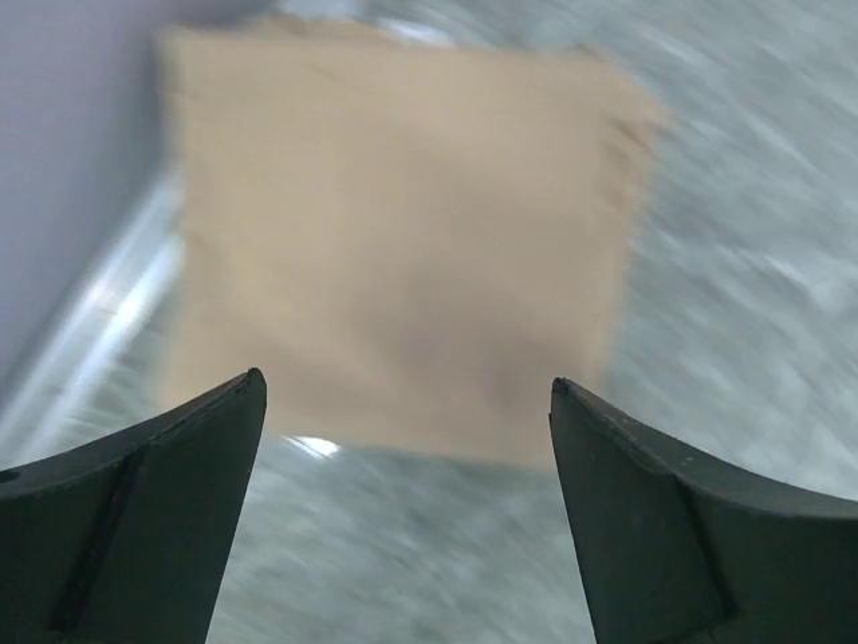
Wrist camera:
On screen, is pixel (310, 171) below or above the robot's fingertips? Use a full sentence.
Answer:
In the camera image, pixel (310, 171) is above the robot's fingertips.
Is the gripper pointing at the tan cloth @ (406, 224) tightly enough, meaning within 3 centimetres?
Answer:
No
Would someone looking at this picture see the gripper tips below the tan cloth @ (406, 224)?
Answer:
Yes.
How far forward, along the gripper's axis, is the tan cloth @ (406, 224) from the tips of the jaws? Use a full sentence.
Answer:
Measured along the approach axis, the fingertips are short of the tan cloth @ (406, 224) by 14.9 centimetres.
